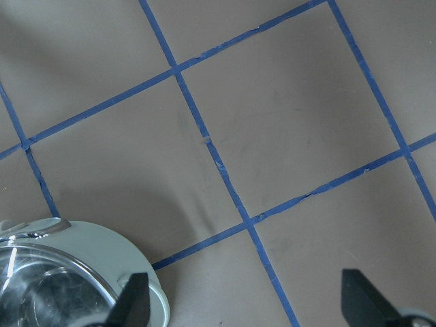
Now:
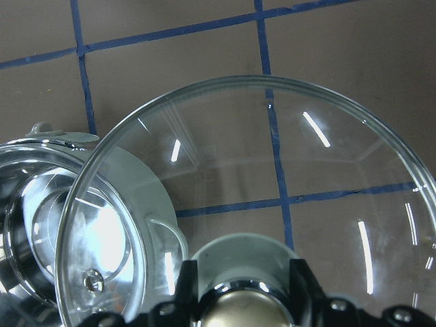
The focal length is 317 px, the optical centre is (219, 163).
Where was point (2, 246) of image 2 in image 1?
out of view
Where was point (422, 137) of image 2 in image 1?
[346, 131]
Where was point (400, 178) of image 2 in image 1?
[340, 171]
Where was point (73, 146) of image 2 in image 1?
[36, 235]
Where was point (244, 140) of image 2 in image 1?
[196, 180]
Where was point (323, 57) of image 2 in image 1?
[240, 89]
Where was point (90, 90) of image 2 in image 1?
[43, 177]
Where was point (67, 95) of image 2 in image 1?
[23, 188]
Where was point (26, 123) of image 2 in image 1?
out of view
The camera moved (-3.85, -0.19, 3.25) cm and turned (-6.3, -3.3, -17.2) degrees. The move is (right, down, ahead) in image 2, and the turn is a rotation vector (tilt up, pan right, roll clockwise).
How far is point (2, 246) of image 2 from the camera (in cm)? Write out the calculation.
Match in image 1: out of view, so can't triangulate
Estimated depth ≈ 40.1 cm
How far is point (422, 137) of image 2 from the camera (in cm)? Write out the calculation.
Match in image 1: (346, 131)
Lens distortion: small
With the camera's turn undone = (346, 131) rotated by (6.3, 3.3, 17.2) degrees = (378, 138)
Shift in x = 378 - 422 = -44 px
Pixels from centre = 378 - 219 = 159 px
Depth = (focal length × move right - pixels from centre × move ahead) / shift = (317 × (-3.85) - 159 × 3.25) / (-44) = (-1220.45 - 516.75) / (-44) = -1737.2 / (-44) = 39.5 cm
